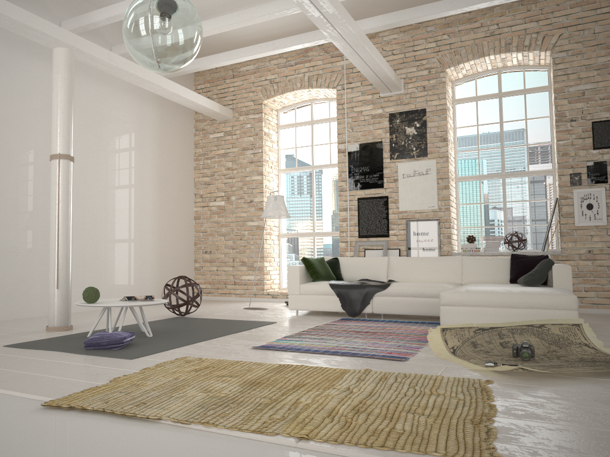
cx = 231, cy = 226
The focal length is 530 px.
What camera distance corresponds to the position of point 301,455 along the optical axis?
2.05 meters

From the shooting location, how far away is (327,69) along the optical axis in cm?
934

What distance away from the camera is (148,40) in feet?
10.3

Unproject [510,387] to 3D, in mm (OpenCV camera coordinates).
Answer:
(1599, 926, 3044)

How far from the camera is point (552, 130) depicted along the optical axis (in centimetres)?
814

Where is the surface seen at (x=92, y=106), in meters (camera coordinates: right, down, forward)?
(-2.18, -1.86, 8.28)

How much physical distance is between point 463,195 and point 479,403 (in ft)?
22.1

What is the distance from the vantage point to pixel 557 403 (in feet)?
8.85

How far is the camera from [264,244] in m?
9.83

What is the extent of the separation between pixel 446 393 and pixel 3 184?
5.89 meters

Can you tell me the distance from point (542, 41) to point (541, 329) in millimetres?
5297

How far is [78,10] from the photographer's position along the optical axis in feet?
26.6

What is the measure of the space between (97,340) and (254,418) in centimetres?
228

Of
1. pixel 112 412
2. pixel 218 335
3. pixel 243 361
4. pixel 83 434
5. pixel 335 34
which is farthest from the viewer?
pixel 335 34

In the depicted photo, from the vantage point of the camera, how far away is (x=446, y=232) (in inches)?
323

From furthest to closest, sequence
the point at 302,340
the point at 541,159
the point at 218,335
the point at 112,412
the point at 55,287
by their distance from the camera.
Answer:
the point at 541,159 > the point at 55,287 > the point at 218,335 > the point at 302,340 > the point at 112,412

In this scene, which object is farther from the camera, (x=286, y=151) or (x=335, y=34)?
(x=286, y=151)

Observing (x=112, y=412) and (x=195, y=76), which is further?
(x=195, y=76)

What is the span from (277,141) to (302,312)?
13.3ft

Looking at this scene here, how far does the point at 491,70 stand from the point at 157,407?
8273 mm

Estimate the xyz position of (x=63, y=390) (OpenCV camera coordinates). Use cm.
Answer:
(-97, 94, 304)

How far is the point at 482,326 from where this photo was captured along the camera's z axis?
13.9 feet

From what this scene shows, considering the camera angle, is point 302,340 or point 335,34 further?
point 335,34
